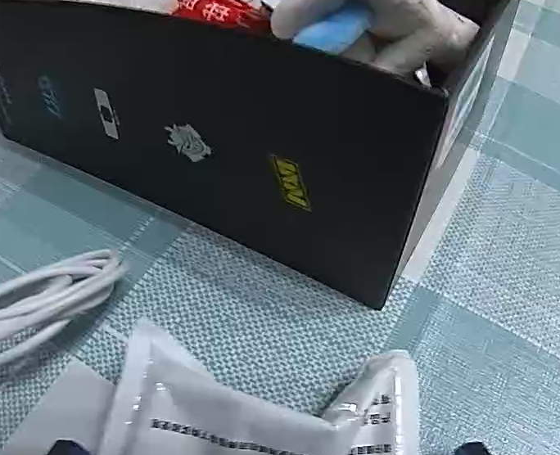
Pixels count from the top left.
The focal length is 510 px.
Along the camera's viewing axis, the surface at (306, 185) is 13 cm out.
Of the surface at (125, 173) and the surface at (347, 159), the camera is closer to the surface at (347, 159).
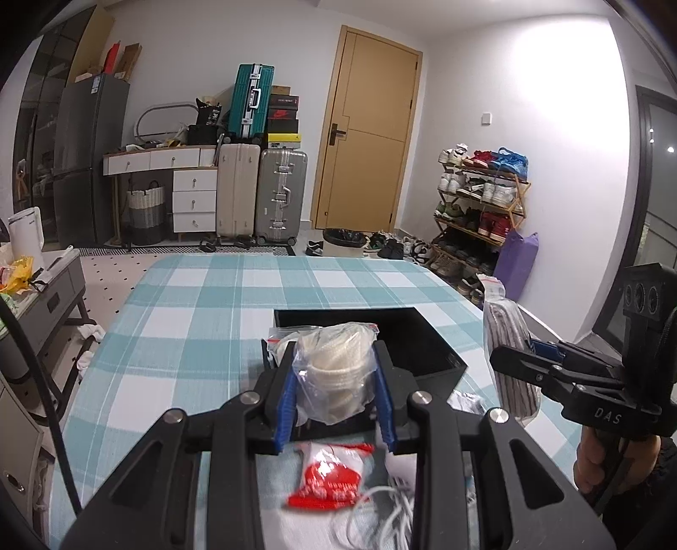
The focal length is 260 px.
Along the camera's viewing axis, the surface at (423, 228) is 240 cm out.
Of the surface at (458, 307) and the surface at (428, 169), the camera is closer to the surface at (458, 307).
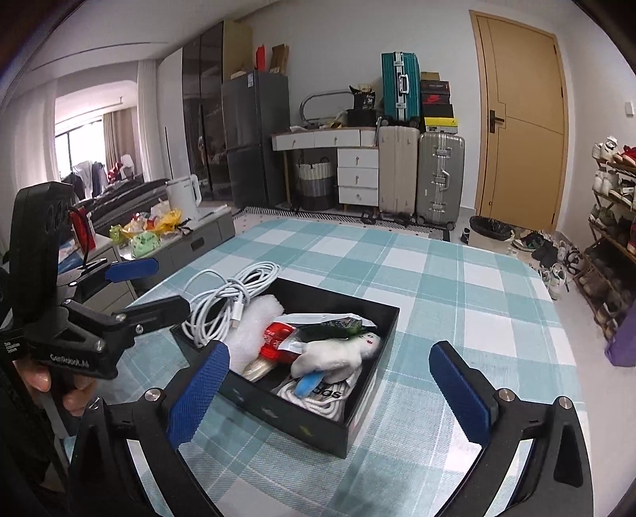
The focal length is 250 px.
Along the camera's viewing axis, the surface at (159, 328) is 12 cm out.
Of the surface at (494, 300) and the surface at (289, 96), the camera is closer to the surface at (494, 300).
